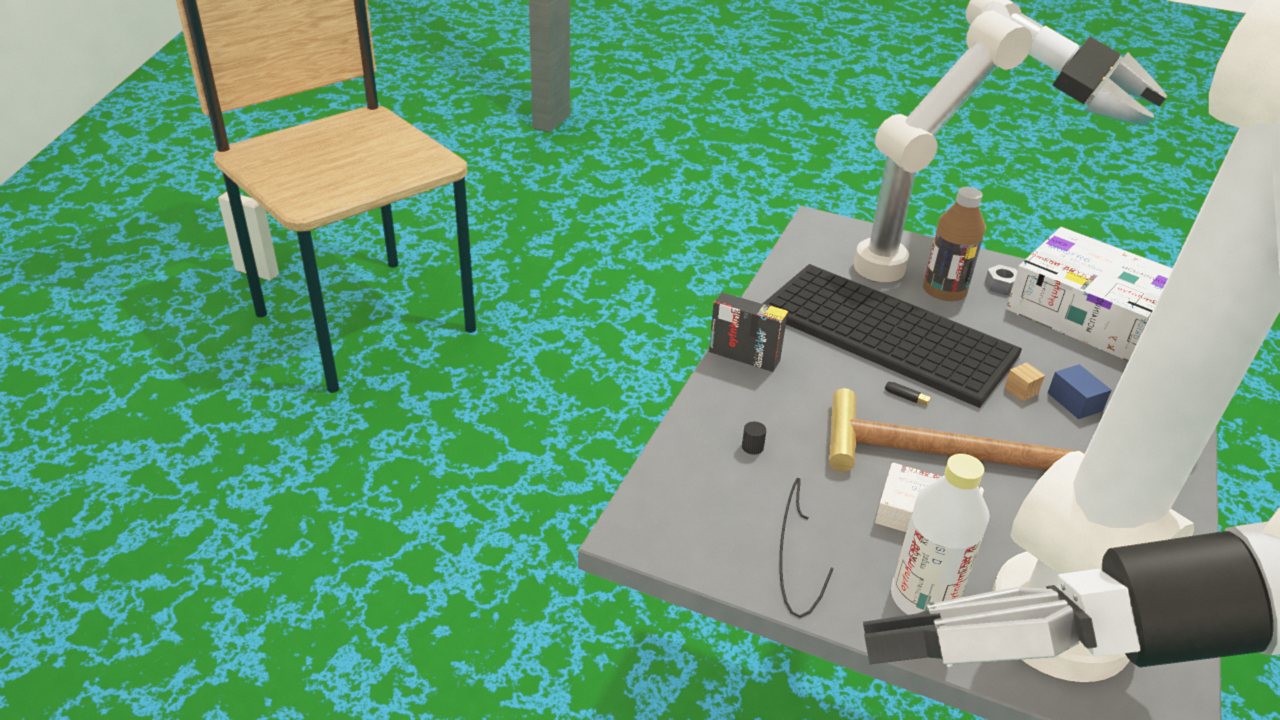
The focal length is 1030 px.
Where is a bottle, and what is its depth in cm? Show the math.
Location: (956, 248)
Edges: (943, 300), (971, 188)
Size in the image = √((971 - 943)² + (300 - 188)²) = 115 px
True size ≈ 15.3 cm
Distance from the camera = focal length × true size / size in the image = 1030 × 15.3 / 115 = 137.0 cm
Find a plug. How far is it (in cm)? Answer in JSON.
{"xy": [906, 393], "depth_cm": 120.4}
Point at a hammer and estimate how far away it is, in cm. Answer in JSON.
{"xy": [924, 440], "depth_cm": 112.2}
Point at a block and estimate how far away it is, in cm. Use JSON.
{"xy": [1079, 391], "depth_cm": 118.2}
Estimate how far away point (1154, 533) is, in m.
0.821
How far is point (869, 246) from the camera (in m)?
1.403
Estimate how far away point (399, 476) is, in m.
2.192
